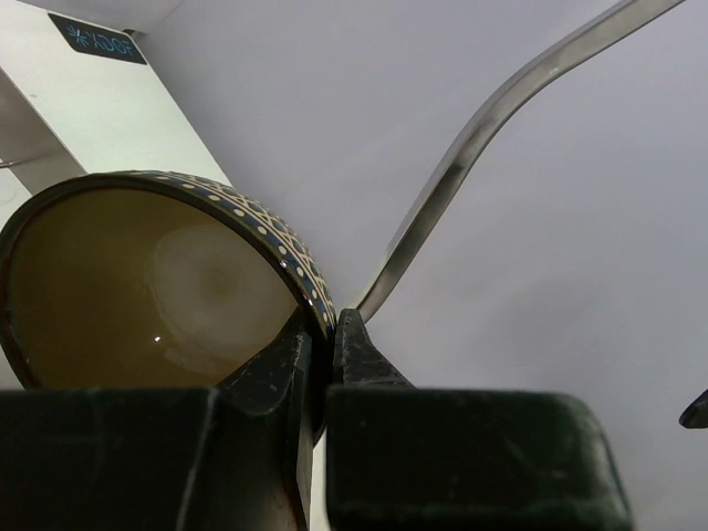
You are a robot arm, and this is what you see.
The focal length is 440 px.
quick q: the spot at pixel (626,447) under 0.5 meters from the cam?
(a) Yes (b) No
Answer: (b)
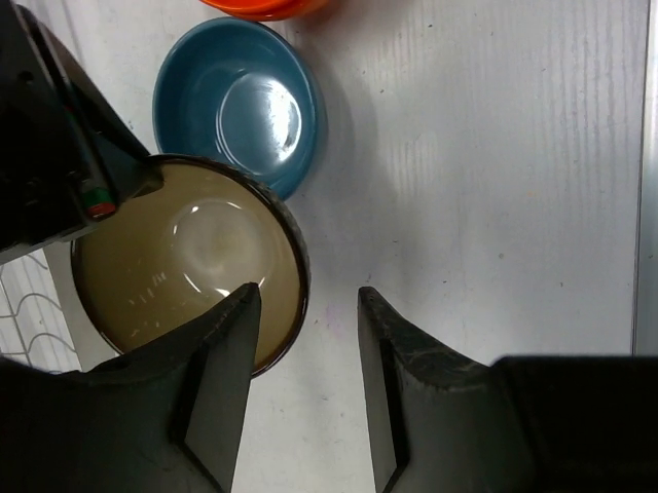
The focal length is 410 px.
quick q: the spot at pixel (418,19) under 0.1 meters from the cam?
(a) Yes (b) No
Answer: (b)
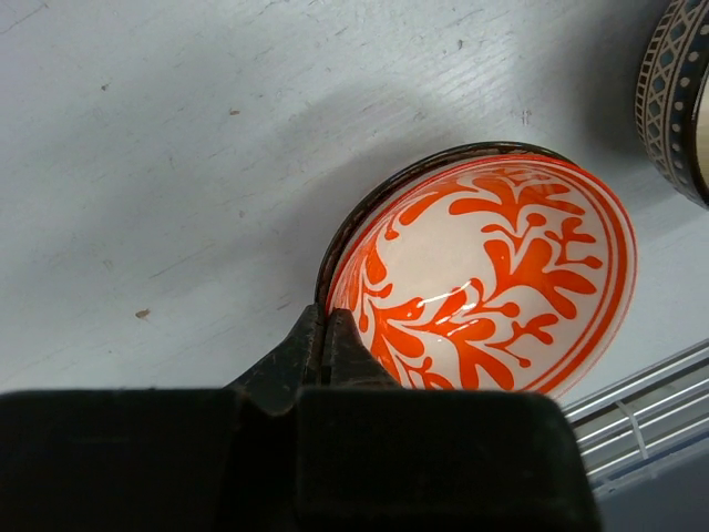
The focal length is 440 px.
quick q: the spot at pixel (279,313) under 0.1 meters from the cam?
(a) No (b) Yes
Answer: (a)
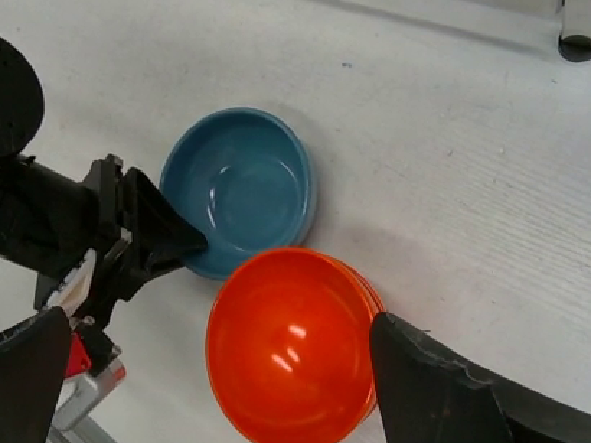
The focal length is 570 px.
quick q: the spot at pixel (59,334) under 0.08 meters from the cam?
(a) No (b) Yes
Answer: (a)
